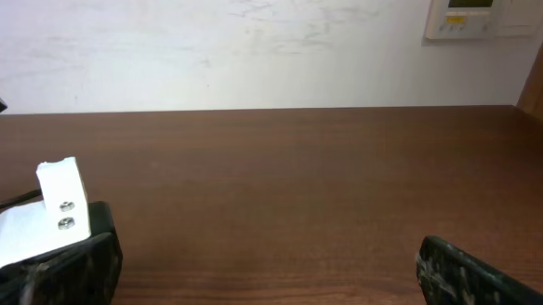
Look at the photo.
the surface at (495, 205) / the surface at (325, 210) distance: 21.1 centimeters
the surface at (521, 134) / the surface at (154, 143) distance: 64.1 centimeters
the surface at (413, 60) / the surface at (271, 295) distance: 52.4 centimeters
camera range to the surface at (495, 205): 37.2 centimeters
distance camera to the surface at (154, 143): 50.1 centimeters
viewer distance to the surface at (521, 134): 53.5 centimeters
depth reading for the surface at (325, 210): 36.4 centimeters
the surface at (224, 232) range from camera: 33.3 centimeters
